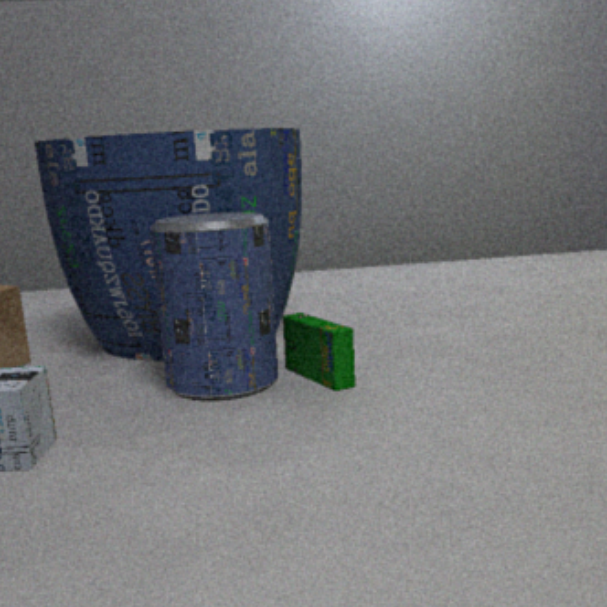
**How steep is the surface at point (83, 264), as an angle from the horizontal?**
81 degrees

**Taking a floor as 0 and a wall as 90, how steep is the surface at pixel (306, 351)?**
90 degrees

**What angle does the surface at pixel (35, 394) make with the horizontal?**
90 degrees

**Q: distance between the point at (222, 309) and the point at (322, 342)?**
0.069 m

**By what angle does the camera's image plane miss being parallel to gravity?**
11 degrees

